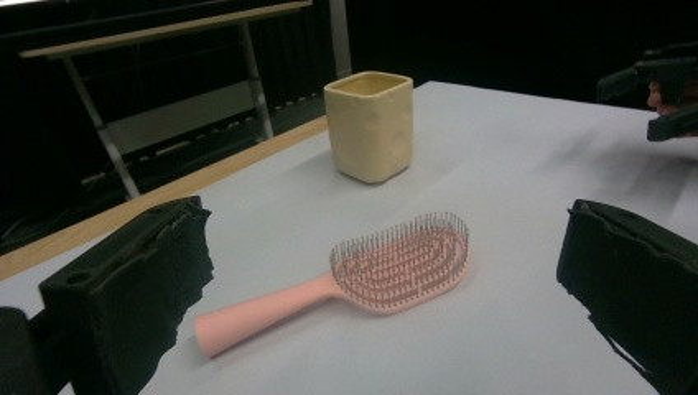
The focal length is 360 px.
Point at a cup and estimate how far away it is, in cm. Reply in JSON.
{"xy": [371, 125], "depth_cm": 38.5}
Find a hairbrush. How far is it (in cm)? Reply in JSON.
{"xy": [387, 269], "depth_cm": 29.7}
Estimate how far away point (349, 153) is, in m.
0.423
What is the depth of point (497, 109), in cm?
59.5
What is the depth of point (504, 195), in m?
0.393
